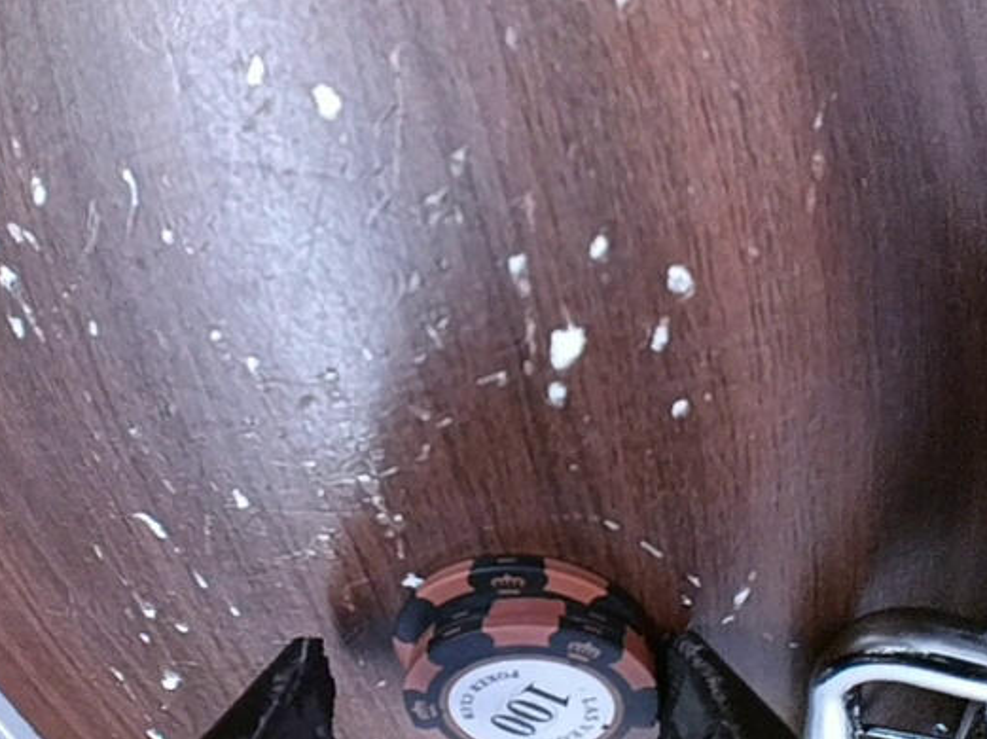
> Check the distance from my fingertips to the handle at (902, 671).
6.3 cm
